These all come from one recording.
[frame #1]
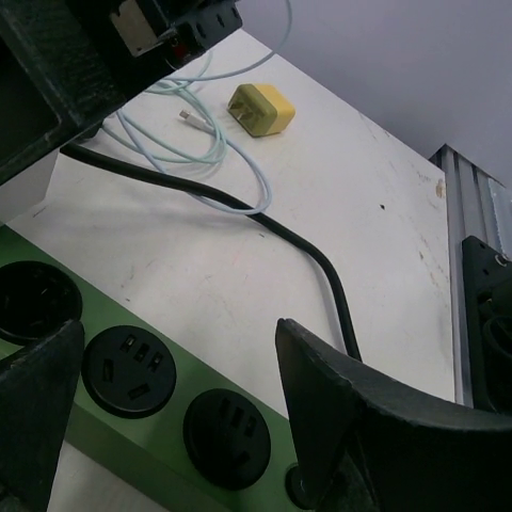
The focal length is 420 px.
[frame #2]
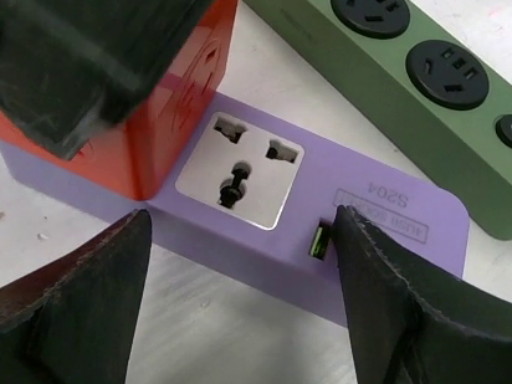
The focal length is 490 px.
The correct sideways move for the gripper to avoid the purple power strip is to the left.
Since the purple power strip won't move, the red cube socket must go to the right in the image to meet it.
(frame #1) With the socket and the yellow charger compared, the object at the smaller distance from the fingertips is the socket.
